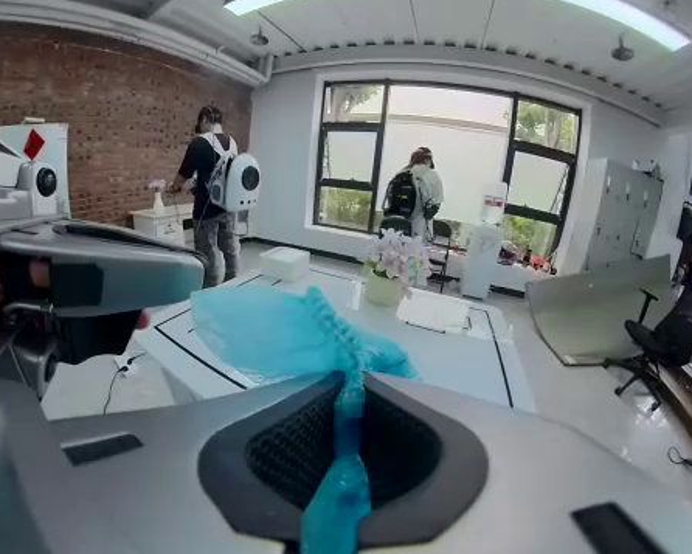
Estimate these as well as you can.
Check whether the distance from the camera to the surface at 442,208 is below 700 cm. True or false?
true
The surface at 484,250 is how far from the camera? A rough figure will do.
234 cm
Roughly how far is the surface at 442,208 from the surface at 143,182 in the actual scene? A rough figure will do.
370 cm
